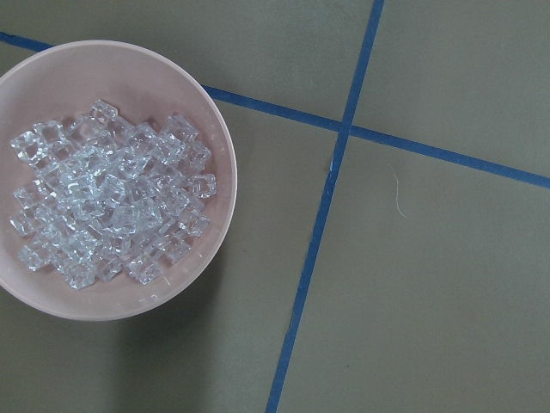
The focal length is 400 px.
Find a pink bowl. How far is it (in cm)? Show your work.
Position in the image: (56, 83)
Opposite edges: (118, 42), (118, 317)
Apparent size = 317 - 42 = 275 px
Physical size ≈ 19.8 cm
Distance from the camera = focal length · physical size / apparent size = 400 · 19.8 / 275 = 28.8 cm
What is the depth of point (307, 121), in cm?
38.5
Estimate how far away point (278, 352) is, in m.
0.38
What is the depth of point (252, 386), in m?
0.38
